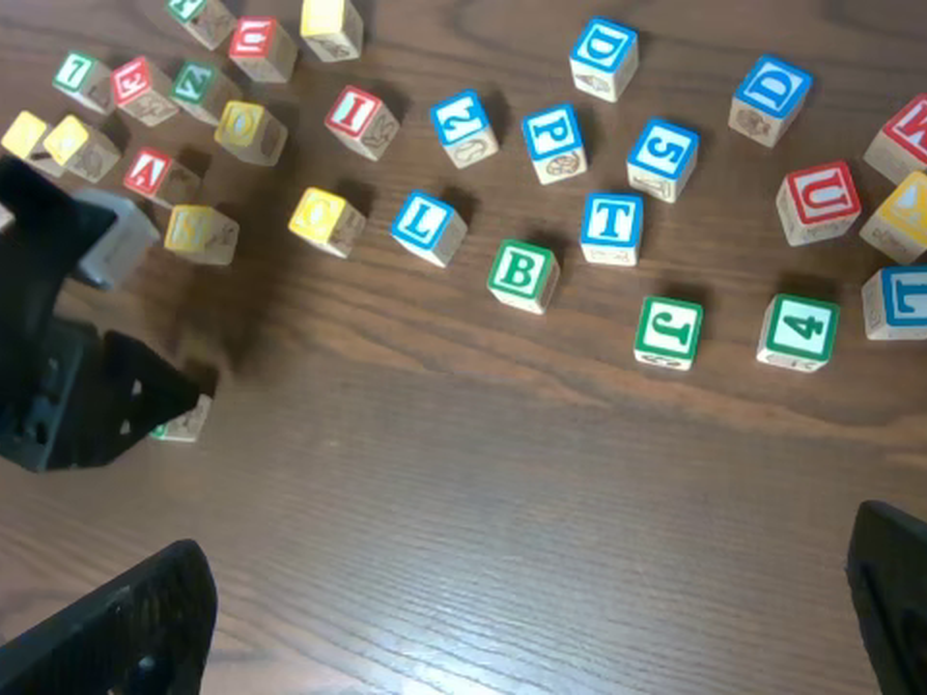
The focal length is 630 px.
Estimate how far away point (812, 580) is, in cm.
30.8
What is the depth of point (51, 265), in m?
0.28
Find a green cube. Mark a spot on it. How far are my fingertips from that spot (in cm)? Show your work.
Where the fingertips would meet: pixel (507, 574), depth ≈ 9.5 cm
Green cube: pixel (667, 334), depth ≈ 31.9 cm
Ahead = object depth − fingertip depth = 31.9 − 9.5 = 22.4 cm
Right of the fingertips ≈ 8.1 cm
Down from the fingertips ≈ -4.0 cm
Distance = √(ahead² + right² + down²) = √(22.4² + 8.1² + (-4.0)²) = 24.2 cm
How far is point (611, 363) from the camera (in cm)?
35.3
